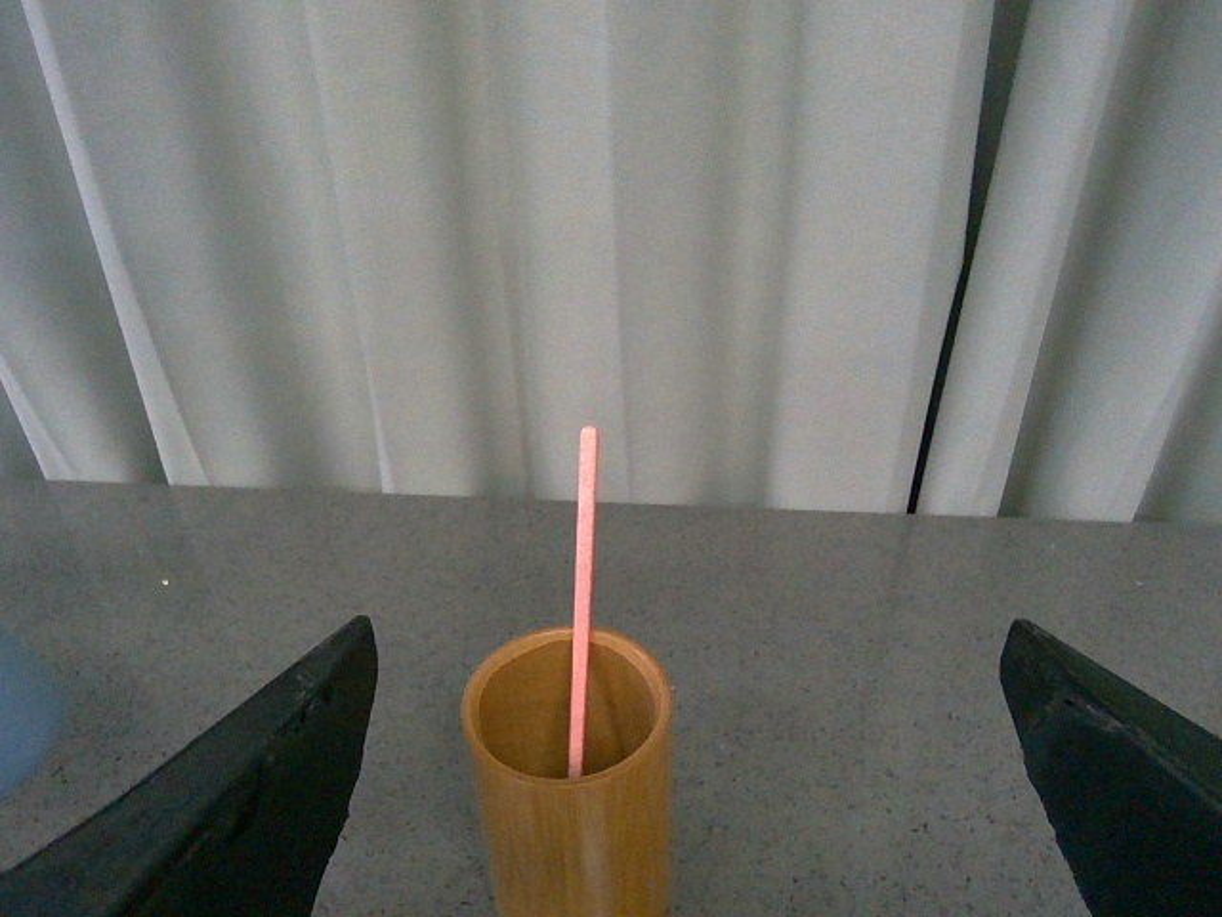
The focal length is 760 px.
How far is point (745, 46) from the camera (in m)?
0.495
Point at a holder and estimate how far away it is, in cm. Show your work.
Position in the image: (568, 782)
Edge pixels: (476, 772), (669, 772)
Size in pixels = 669 − 476 = 193 px
Real size ≈ 7.2 cm
Distance from the camera = focal length × real size / size in pixels = 760 × 7.2 / 193 = 28.4 cm
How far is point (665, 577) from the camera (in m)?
0.568
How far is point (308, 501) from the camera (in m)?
0.667
